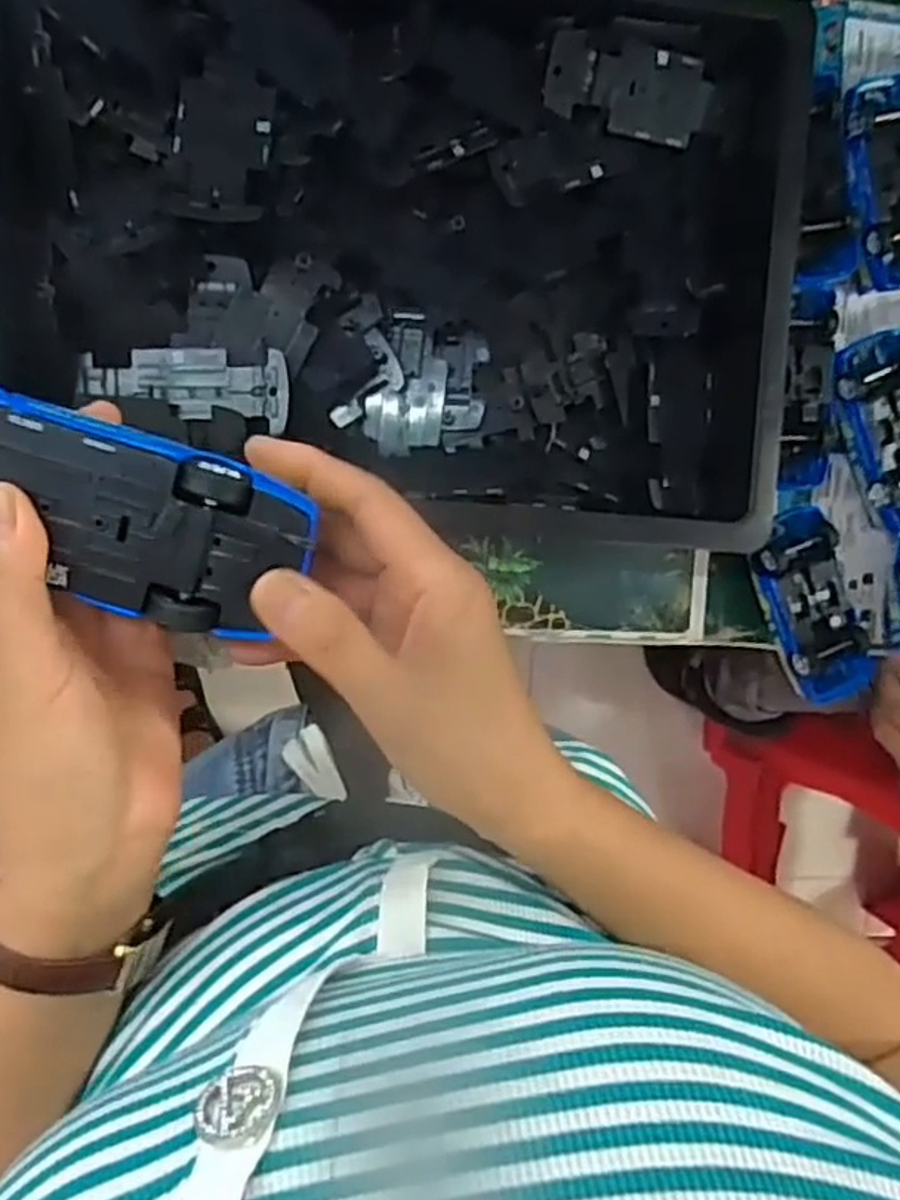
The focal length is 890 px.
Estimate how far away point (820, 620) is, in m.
0.584
